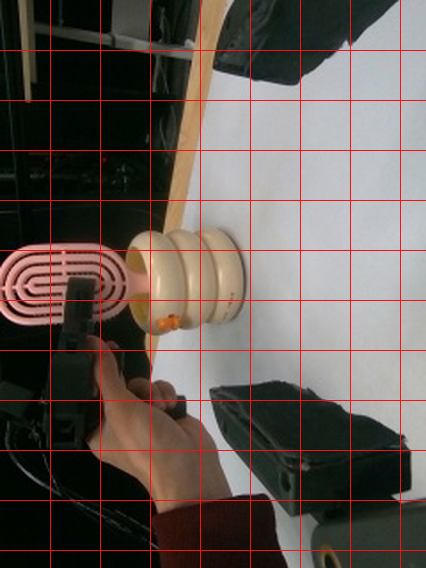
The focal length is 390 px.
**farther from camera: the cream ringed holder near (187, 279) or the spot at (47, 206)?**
spot at (47, 206)

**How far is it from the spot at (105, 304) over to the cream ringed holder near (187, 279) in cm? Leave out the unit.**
7.7

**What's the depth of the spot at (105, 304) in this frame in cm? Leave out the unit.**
35.1

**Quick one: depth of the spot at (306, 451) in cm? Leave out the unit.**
7.1

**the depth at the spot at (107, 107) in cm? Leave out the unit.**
164.6

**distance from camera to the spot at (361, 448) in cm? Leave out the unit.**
7.3

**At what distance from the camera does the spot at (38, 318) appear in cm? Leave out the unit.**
33.3

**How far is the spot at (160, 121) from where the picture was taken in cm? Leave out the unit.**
204.9

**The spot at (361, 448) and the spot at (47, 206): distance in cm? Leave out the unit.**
158.9

